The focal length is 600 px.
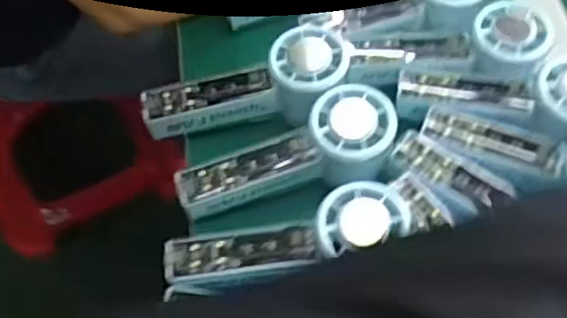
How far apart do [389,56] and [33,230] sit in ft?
2.719

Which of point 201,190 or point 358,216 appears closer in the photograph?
point 358,216

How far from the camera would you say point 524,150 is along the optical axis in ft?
1.358

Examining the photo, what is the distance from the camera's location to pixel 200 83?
0.441 metres

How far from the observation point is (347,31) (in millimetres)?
469

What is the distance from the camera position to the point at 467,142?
1.387ft

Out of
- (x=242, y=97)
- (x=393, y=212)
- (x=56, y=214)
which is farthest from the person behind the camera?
(x=56, y=214)

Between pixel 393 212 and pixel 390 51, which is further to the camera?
pixel 390 51

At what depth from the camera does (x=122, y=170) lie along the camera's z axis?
1.162 m

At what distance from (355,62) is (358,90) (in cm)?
5.5

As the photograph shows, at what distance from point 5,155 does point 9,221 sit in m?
0.124

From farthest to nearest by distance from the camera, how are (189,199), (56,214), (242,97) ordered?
(56,214)
(242,97)
(189,199)

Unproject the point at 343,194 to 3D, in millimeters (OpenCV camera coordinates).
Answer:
(37, 22, 375)

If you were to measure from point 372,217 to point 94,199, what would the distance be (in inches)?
34.87

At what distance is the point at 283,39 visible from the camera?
43.3cm

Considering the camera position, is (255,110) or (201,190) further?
(255,110)

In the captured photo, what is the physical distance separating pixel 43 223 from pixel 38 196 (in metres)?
0.054

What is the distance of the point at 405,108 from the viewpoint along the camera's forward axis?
0.449m

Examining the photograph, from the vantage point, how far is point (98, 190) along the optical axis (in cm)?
114.7

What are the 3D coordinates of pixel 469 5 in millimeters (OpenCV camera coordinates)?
(145, -120, 469)

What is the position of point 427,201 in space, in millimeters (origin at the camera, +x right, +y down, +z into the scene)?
(94, 28, 396)

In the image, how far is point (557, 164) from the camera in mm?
408

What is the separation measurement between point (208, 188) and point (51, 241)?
800mm
